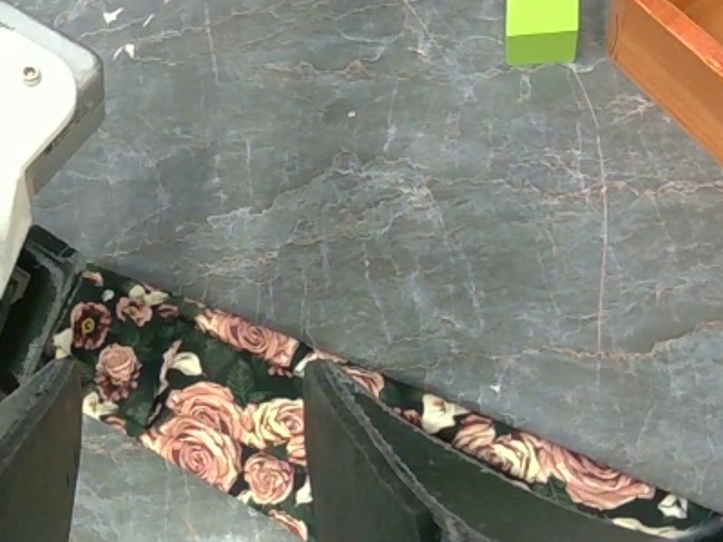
Q: Tell me how far into the scene the spot at pixel x=318, y=220 sits, measured from the camera.
A: 334 mm
Q: Guess how far the spot at pixel x=185, y=229 is from the lens.
A: 346 mm
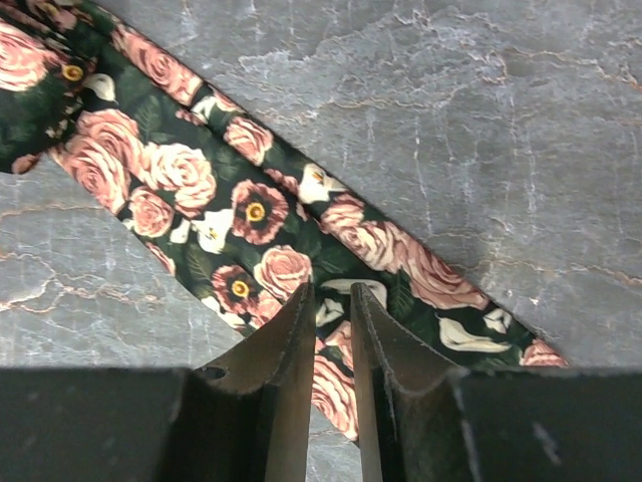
Q: Tell me how far into the scene the spot at pixel x=507, y=208 sits, measured from the camera.
A: 147 mm
Q: Guess how far the spot at pixel x=359, y=162 is from the lens.
A: 159 mm
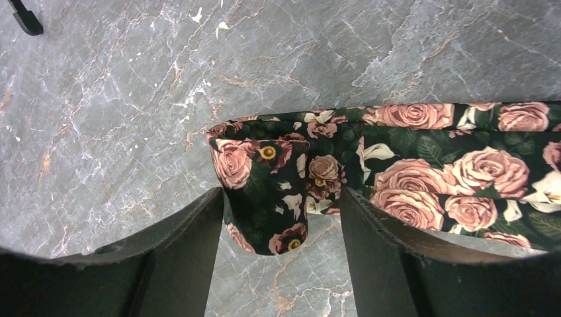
Q: Tell me how far into the scene the spot at pixel x=142, y=246 sits, measured from the camera.
A: 77 mm
Q: Guess how far the spot at pixel x=292, y=261 is from the lens.
A: 190 mm
